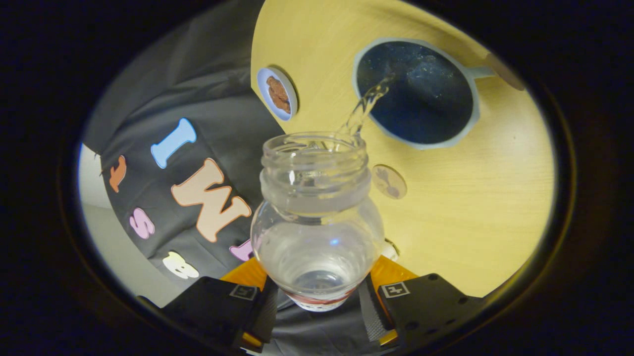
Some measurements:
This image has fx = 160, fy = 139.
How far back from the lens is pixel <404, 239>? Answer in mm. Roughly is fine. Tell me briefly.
Pixel <404, 239> sits about 450mm away.
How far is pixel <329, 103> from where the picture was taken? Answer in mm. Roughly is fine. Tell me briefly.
306mm from the camera.
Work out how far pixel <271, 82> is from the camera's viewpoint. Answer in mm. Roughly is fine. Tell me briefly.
Somewhere near 362mm.
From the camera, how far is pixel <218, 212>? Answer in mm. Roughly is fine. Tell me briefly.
It's roughly 643mm from the lens.
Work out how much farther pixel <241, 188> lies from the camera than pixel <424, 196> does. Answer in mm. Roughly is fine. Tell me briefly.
By about 405mm.
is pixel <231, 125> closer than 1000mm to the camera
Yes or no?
Yes
